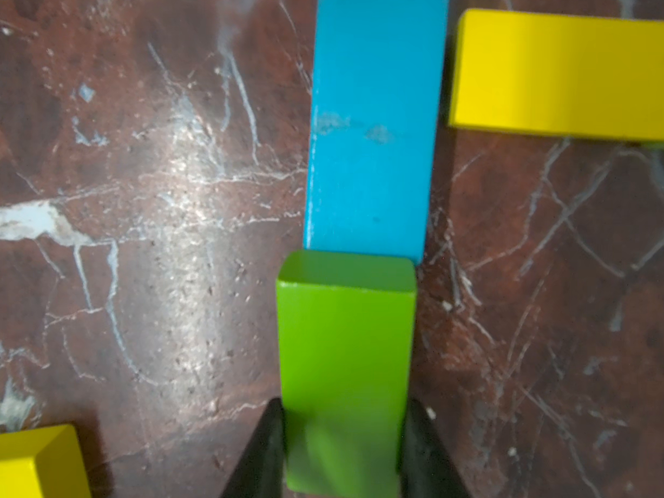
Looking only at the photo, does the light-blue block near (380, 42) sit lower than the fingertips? No.
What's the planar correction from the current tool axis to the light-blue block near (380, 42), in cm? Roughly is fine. It's 1 centimeter right and 8 centimeters up in the gripper's frame.
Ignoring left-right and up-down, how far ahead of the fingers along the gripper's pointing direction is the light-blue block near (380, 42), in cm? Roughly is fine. Approx. 3 centimeters.
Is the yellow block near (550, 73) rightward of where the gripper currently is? Yes.
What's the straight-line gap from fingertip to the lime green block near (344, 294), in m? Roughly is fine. My estimate: 0.04 meters.
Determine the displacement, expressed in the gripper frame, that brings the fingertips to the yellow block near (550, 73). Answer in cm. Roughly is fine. In the gripper frame, the offset from the fingertips to the yellow block near (550, 73) is 5 centimeters right, 8 centimeters up and 2 centimeters forward.
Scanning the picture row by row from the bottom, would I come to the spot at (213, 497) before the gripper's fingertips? Yes.
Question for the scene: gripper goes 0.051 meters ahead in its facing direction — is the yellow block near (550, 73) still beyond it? No.
